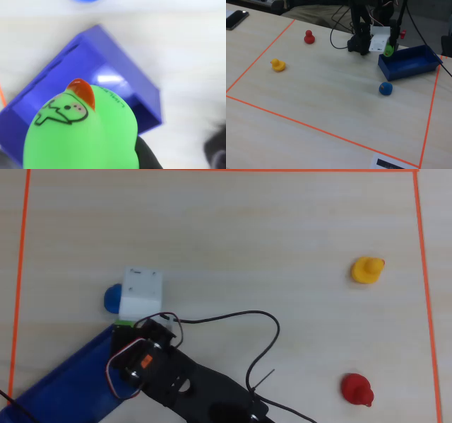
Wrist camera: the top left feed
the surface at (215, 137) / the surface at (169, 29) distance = 132 mm
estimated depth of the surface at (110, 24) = 214 mm
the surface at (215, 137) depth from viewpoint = 219 mm
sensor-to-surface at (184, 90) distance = 214 mm
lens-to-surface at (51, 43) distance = 236 mm
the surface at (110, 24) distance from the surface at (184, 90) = 113 mm
